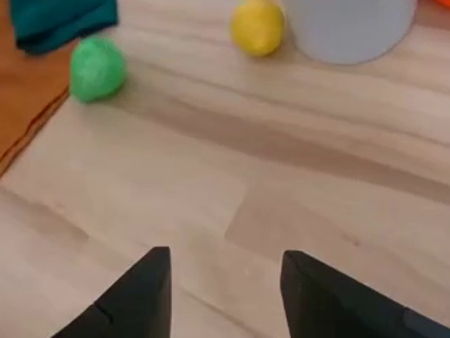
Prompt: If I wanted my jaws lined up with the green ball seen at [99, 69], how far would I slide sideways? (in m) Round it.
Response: left by 0.08 m

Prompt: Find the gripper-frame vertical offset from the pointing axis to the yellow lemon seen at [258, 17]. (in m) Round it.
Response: up by 0.06 m

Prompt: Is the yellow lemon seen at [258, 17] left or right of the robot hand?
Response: right

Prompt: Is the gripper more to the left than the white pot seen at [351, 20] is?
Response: yes

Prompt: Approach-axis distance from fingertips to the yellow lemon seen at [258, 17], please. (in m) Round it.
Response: ~0.28 m

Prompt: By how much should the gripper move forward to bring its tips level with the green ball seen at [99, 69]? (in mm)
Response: ~309 mm

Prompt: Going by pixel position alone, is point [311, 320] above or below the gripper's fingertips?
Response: below

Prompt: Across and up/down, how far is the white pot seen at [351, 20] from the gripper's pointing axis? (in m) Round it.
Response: right by 0.11 m and up by 0.06 m

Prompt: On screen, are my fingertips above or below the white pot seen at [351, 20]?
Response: below

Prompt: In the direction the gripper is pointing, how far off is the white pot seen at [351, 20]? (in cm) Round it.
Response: ~23 cm

